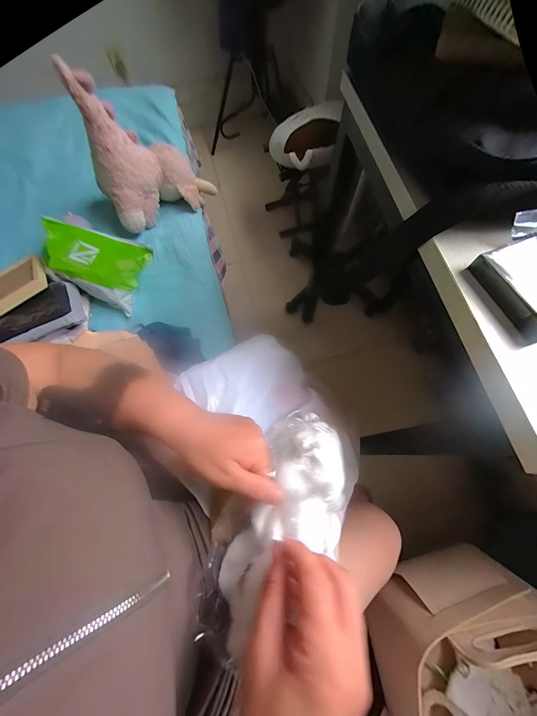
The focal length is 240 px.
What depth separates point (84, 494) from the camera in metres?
0.176

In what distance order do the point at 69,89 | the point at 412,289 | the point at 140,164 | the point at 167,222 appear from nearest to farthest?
the point at 69,89 → the point at 140,164 → the point at 167,222 → the point at 412,289

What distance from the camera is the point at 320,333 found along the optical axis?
1.090 meters

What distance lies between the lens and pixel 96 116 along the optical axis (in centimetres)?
49.3

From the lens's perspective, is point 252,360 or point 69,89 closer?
point 252,360

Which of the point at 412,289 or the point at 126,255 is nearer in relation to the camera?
the point at 126,255

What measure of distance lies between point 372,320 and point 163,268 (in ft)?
2.679

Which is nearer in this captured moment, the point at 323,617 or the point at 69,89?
the point at 323,617

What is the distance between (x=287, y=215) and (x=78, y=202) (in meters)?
1.054

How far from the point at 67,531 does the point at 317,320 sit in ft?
3.339

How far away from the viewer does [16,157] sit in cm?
61.9

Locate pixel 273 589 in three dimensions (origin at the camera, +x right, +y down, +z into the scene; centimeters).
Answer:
(0.3, 16.6, 17.4)

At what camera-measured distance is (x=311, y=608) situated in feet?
0.499

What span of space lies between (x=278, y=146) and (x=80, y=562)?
1.267m

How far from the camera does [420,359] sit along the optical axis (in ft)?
3.010

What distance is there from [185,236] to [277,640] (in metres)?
0.791

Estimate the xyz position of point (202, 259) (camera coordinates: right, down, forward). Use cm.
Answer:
(-17.5, -25.9, 64.3)

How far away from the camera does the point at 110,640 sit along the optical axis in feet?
0.469

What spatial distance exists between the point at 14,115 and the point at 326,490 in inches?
36.04

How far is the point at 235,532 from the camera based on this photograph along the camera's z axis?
266 mm

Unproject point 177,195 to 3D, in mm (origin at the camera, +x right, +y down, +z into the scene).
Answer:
(-256, -457, 686)

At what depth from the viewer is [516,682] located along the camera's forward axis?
458 millimetres

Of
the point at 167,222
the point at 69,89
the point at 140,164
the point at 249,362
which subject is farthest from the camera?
the point at 167,222
